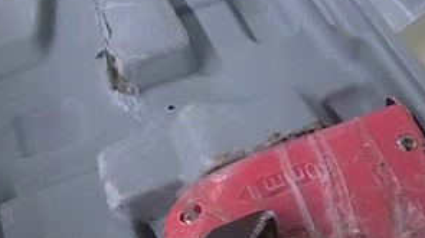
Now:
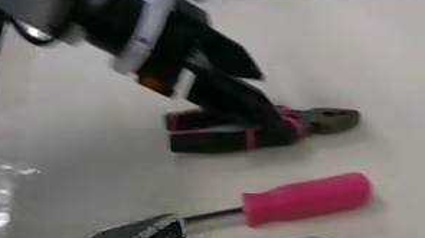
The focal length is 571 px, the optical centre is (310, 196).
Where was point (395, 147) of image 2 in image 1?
out of view
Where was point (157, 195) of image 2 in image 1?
out of view
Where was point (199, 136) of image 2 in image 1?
out of view
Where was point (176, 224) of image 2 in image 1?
on the gripper
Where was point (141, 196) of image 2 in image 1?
out of view
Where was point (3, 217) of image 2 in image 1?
out of view
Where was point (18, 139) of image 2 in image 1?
out of view
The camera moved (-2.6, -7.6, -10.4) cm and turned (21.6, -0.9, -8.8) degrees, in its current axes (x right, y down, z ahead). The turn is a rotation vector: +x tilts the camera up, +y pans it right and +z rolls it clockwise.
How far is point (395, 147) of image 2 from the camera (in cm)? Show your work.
Same point in image 1: out of view, so can't triangulate
Depth by eye ~ 43.9 cm
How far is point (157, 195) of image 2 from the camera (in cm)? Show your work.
Same point in image 1: out of view, so can't triangulate
Depth by eye ~ 37.5 cm
